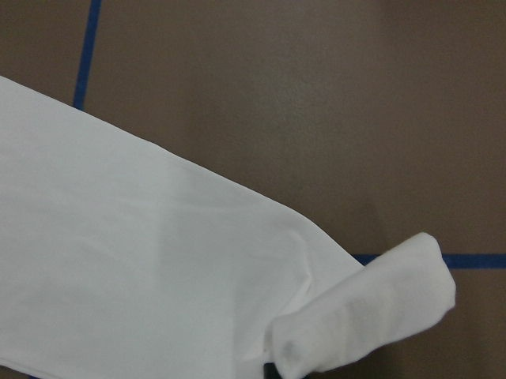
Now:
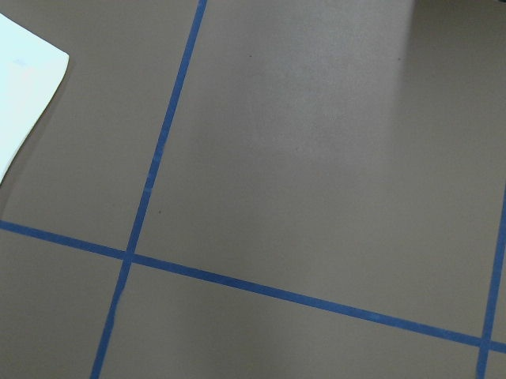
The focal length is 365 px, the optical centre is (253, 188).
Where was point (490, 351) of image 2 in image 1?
out of view
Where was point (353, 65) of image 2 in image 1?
out of view
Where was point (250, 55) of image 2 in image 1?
out of view
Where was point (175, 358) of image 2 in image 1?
out of view
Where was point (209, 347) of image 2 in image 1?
out of view
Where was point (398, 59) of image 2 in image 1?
out of view
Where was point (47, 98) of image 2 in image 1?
out of view
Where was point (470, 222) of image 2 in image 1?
out of view
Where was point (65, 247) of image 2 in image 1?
out of view
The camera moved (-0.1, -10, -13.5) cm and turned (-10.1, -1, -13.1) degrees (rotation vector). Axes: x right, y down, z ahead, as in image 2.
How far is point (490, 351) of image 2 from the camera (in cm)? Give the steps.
Same point in image 1: out of view, so can't triangulate
Estimated depth ≈ 38.9 cm
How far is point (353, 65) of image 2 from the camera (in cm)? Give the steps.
Same point in image 1: out of view, so can't triangulate
Estimated depth ≈ 43.5 cm
